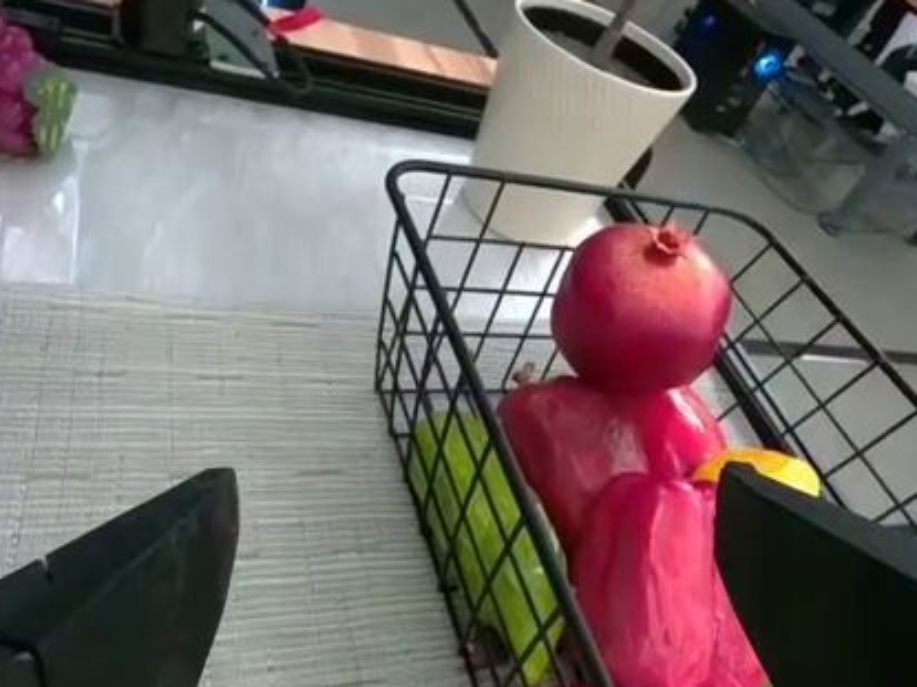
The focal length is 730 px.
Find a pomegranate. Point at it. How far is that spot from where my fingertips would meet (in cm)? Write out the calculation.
Where the fingertips would meet: at (493, 510), depth ≈ 10.9 cm
Pomegranate: at (639, 312), depth ≈ 30.5 cm
Ahead = object depth - fingertip depth = 30.5 - 10.9 = 19.6 cm
Right of the fingertips ≈ 8.1 cm
Down from the fingertips ≈ -5.0 cm
Straight-line distance = √(ahead² + right² + down²) = √(19.6² + 8.1² + (-5.0)²) = 21.8 cm
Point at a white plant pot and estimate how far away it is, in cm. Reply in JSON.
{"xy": [571, 124], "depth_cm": 44.3}
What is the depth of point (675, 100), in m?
0.44
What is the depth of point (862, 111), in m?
3.27
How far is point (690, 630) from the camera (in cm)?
24.0
